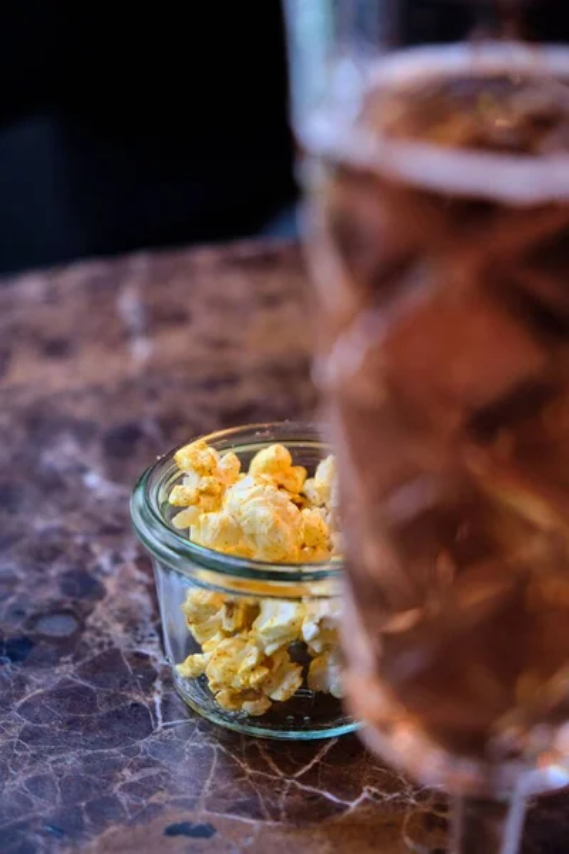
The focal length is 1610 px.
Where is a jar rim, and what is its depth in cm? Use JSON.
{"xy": [202, 554], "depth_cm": 37.8}
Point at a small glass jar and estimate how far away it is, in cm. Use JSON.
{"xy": [239, 588], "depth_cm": 37.5}
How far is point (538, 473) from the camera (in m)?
0.291
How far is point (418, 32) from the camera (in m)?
0.296
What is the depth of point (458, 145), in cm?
28.2
